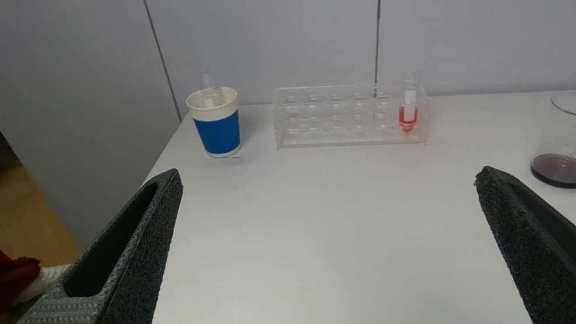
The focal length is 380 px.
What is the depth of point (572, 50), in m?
0.669
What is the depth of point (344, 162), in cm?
57.2
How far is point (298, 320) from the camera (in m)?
0.369
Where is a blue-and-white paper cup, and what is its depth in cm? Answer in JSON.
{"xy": [216, 118], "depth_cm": 55.5}
